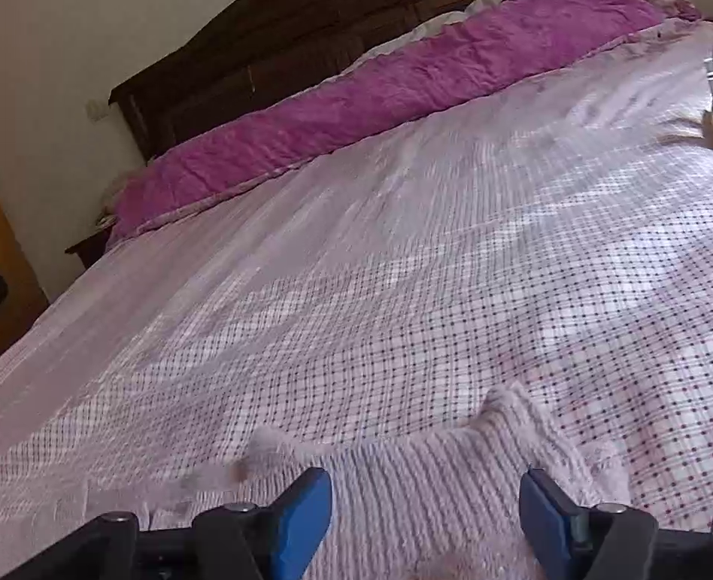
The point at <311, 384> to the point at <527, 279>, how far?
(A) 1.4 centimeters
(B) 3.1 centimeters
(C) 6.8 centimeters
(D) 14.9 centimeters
D
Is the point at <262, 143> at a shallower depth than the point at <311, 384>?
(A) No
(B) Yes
A
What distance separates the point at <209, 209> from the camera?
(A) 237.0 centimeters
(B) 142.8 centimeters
B
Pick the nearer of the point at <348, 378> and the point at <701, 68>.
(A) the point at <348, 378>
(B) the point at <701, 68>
A
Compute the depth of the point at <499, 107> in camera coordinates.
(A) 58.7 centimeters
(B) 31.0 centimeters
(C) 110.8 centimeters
C
